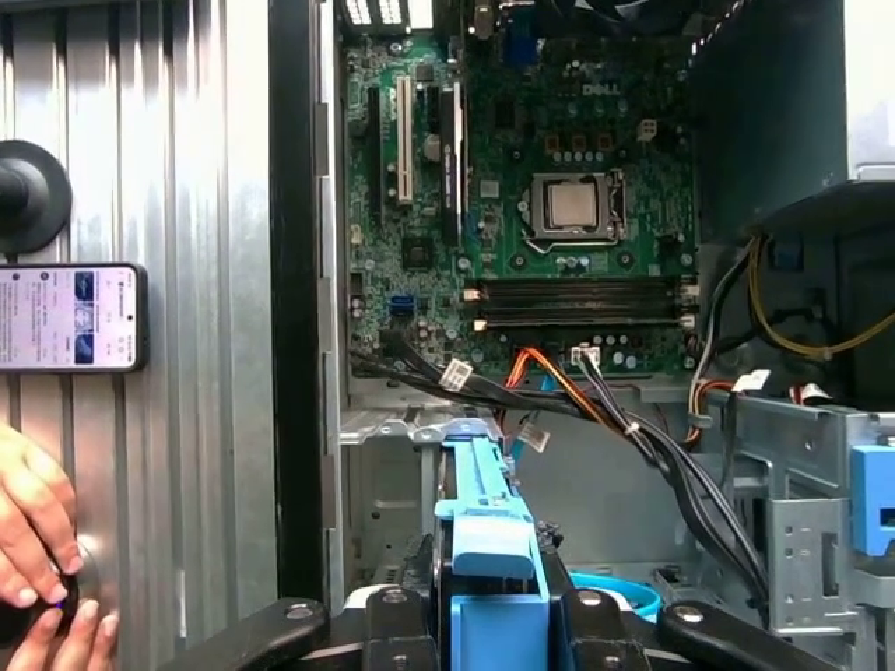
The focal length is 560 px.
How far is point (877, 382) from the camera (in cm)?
35.6
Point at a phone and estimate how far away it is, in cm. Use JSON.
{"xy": [73, 318], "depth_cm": 39.3}
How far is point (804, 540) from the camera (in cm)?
24.2
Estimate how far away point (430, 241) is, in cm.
38.7
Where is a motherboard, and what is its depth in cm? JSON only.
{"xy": [520, 215], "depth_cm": 38.8}
